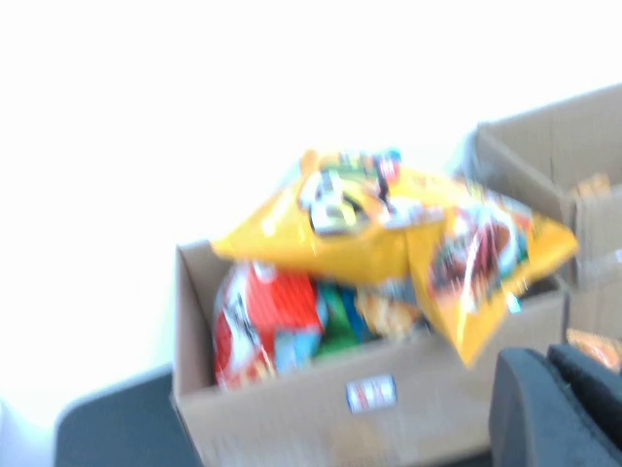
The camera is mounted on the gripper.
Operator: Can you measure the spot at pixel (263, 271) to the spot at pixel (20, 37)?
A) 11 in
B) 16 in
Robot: A
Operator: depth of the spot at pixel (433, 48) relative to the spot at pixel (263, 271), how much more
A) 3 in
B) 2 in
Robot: A
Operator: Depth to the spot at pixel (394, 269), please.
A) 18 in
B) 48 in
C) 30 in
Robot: A
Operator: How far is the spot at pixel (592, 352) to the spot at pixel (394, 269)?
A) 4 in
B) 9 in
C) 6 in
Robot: B
